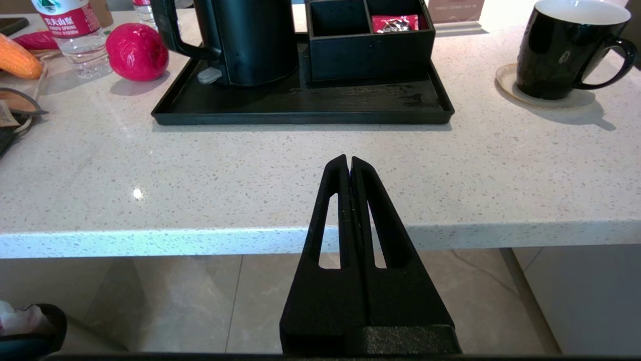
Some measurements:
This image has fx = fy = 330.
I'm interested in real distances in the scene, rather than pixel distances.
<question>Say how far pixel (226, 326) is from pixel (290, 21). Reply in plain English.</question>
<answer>My estimate is 102.5 centimeters.</answer>
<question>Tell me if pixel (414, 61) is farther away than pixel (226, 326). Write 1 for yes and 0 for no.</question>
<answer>0</answer>
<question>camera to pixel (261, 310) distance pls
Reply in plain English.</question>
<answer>That's 114.0 centimeters.</answer>
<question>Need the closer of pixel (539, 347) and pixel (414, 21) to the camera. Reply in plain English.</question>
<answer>Pixel (414, 21) is nearer the lens.</answer>
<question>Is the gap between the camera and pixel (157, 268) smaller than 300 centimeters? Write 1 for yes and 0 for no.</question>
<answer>1</answer>
